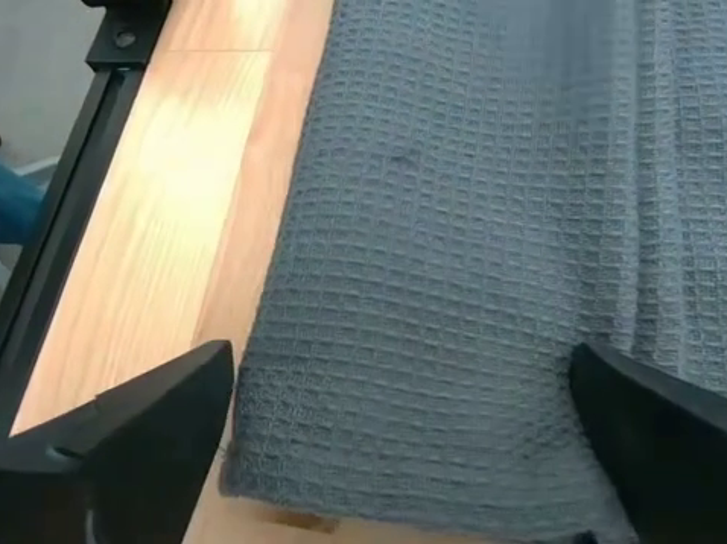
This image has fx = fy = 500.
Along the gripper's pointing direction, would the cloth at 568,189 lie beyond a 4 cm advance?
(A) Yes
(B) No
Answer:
B
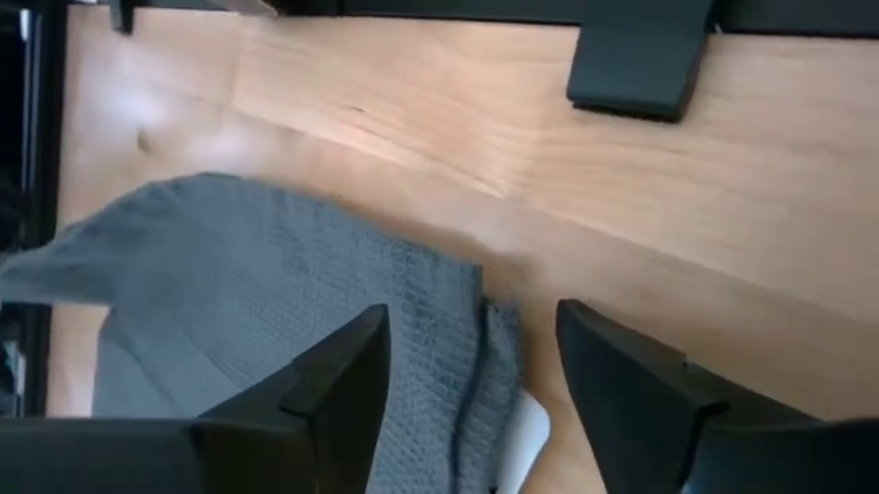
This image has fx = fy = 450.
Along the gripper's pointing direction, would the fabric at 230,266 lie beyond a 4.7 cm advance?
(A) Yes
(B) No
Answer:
A
